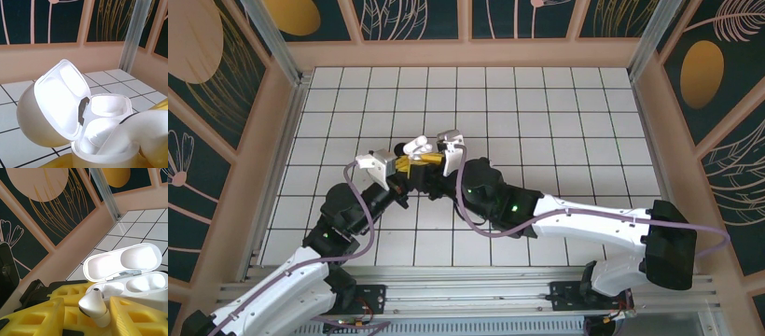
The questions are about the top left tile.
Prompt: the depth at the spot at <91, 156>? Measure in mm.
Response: around 68mm

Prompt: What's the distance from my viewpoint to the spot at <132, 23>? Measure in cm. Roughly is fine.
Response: around 91cm

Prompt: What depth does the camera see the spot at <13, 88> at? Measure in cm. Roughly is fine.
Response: around 65cm

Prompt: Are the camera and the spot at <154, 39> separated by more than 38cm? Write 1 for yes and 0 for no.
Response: 1

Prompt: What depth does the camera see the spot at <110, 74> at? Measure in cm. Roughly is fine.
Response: around 88cm

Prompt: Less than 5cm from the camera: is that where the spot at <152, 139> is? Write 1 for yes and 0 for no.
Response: 0

